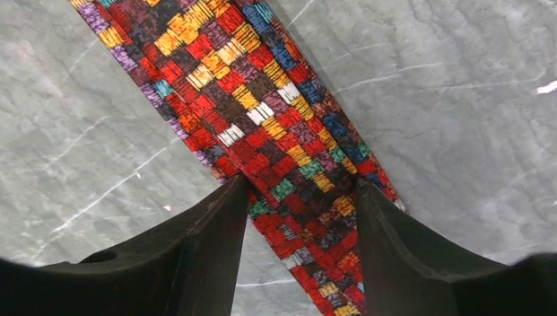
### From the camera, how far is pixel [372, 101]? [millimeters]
Maybe 136mm.

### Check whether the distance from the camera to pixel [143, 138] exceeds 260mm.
no

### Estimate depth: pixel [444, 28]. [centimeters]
The depth is 12.1cm.

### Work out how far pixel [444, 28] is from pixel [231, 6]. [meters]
~0.069m

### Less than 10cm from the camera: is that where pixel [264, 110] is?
no

